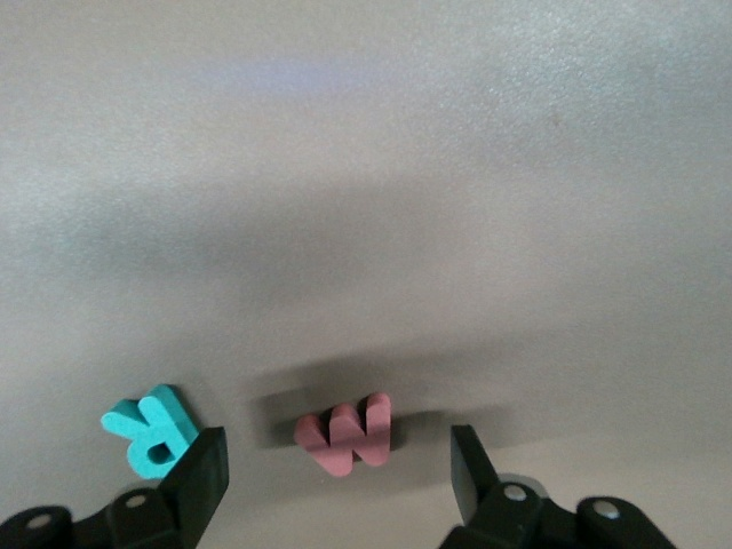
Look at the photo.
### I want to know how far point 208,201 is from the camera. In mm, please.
143

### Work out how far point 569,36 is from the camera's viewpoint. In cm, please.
12.6

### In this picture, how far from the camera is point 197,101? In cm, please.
13.4

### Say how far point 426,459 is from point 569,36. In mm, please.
148

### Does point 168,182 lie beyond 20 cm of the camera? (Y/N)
N

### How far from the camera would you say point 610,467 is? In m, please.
0.164

